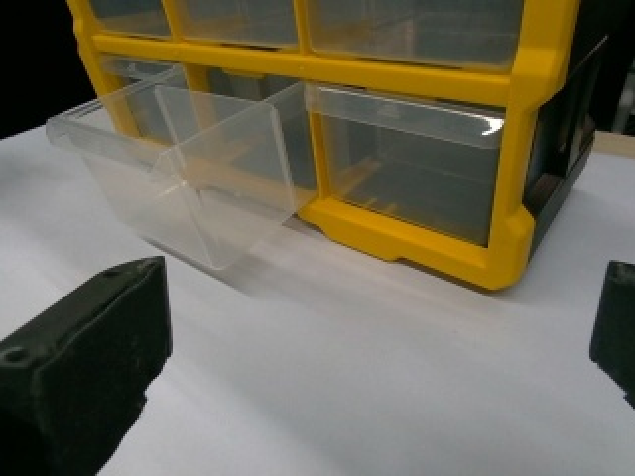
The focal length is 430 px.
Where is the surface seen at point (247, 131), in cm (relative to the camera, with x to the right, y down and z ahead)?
(-3.7, -5.7, 23.1)

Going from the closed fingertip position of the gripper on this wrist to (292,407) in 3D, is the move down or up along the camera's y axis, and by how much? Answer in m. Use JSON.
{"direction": "down", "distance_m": 0.072}

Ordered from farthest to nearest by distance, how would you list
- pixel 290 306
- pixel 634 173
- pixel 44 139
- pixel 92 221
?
1. pixel 44 139
2. pixel 92 221
3. pixel 634 173
4. pixel 290 306

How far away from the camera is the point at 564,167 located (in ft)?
0.79

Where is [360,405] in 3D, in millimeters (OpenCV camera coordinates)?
(20, 76, 196)

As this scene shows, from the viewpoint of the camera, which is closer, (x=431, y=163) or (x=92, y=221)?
(x=431, y=163)

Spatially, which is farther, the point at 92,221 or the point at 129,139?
the point at 92,221

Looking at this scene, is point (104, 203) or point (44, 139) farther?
point (44, 139)

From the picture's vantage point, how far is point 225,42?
28.3 cm

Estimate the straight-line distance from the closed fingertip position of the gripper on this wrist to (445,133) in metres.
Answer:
0.12

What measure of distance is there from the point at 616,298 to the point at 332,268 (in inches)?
8.09

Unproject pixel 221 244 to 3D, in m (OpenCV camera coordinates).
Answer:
(-0.054, 0.004, 0.245)

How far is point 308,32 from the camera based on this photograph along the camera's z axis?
0.771 feet

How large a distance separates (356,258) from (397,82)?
11.4 cm

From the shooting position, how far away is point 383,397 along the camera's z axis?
0.20 m

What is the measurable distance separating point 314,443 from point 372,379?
0.04 meters

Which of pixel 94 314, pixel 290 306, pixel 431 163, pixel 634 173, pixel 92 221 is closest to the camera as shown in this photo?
pixel 94 314

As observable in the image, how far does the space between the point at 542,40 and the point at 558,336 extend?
139mm

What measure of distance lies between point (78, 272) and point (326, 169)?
18.9 cm

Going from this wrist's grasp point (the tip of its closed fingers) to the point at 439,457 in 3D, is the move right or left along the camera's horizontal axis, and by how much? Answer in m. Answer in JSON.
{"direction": "right", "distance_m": 0.035}

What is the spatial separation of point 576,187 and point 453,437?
0.734ft

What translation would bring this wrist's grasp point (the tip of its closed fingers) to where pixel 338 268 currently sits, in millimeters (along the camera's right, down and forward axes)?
(0, 13, 162)

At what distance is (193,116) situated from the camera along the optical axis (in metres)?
0.29

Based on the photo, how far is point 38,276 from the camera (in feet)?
1.02

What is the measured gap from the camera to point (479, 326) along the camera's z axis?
222 millimetres

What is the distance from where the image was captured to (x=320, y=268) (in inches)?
10.88

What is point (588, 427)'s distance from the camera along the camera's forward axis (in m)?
0.17
